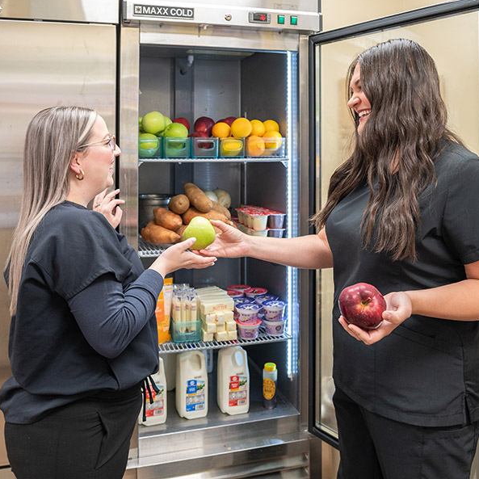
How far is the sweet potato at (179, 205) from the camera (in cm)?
238.9
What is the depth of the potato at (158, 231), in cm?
229.7
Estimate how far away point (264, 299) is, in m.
2.516
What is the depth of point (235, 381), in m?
2.424
